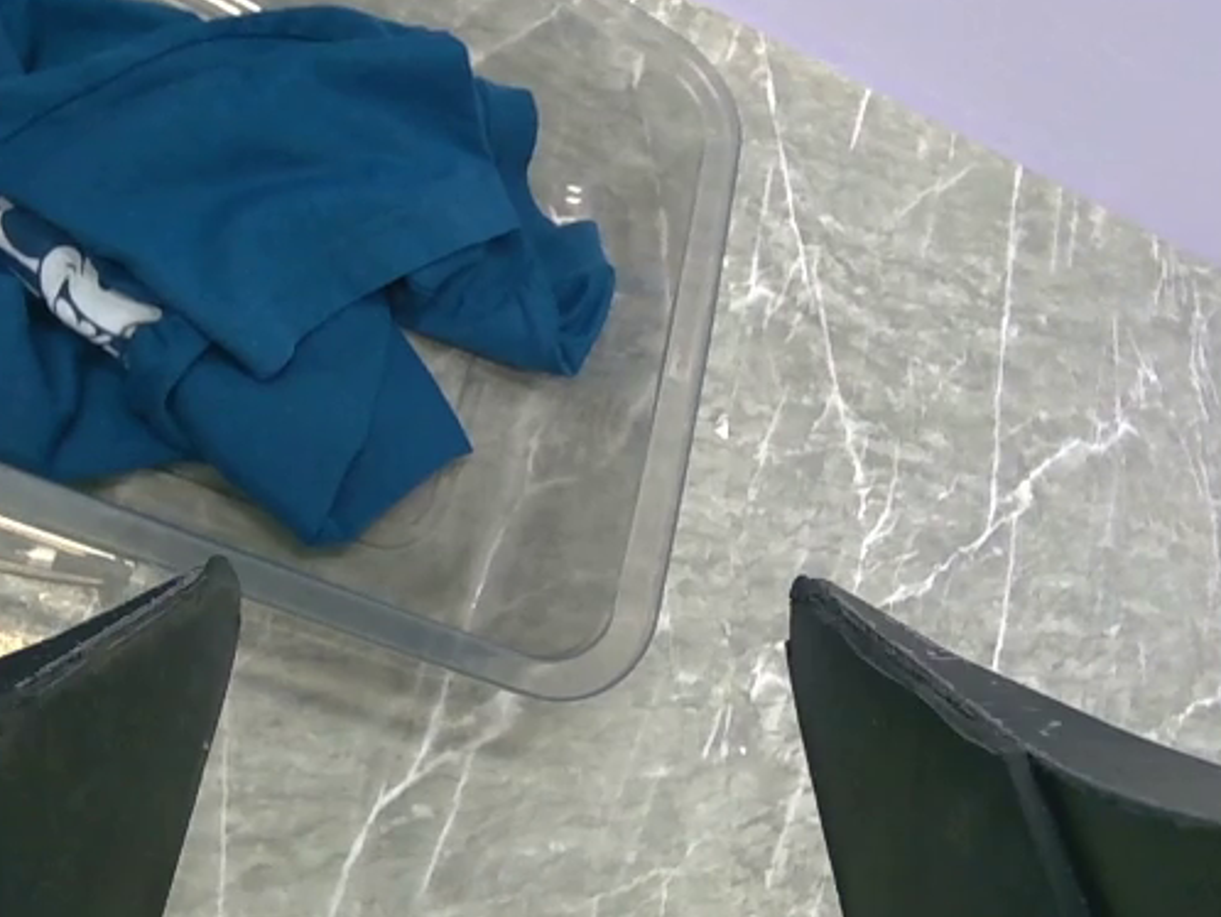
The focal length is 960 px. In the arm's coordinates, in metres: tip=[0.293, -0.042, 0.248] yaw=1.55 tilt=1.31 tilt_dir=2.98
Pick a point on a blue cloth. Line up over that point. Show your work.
Blue cloth: pixel (136, 234)
Spot straight below the gripper: (228, 747)
Offset right in the picture ~ -0.064 m
Offset up in the picture ~ 0.161 m
Picture right, in the arm's axes = (cos(yaw), sin(yaw)) = (cos(1.55), sin(1.55)) = (0.021, 1.000)
Picture up, in the arm's axes = (-sin(yaw), cos(yaw)) = (-1.000, 0.021)
Move = offset right * picture right + offset up * picture up = -0.064 * (0.021, 1.000) + 0.161 * (-1.000, 0.021) = (-0.162, -0.061) m
Target = tip + move = (0.293, -0.042) + (-0.162, -0.061) = (0.131, -0.103) m
Distance to move = sqrt((-0.162)**2 + (-0.061)**2) = 0.173 m
Lined up before the move (within 0.02 m)? 0.173 >= 0.02, so no
